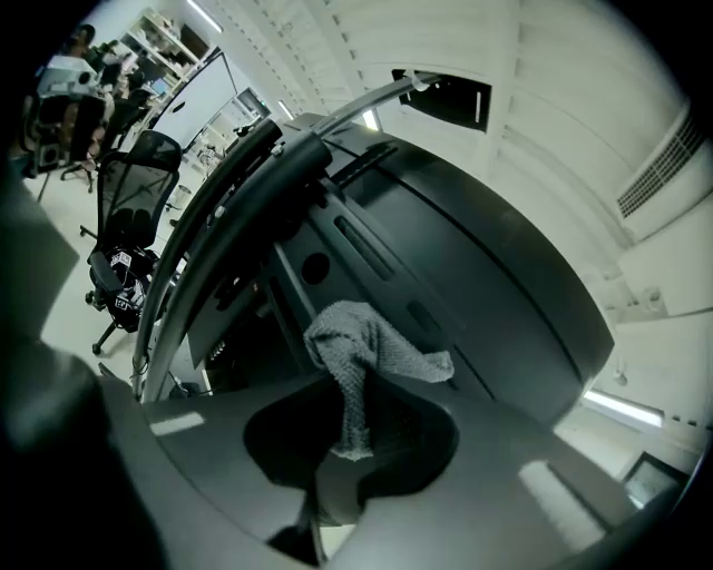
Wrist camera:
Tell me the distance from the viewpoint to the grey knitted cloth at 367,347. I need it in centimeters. Roughly 9.8 cm
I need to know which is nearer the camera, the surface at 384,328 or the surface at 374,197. The surface at 384,328
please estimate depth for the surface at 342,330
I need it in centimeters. Roughly 9.7 cm
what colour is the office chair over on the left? the office chair is black.
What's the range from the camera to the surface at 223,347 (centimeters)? Roughly 26.1 cm
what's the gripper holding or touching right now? a textured piece of cloth
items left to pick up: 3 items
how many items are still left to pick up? there are 3 items left to pick up.
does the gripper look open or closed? mostly closed
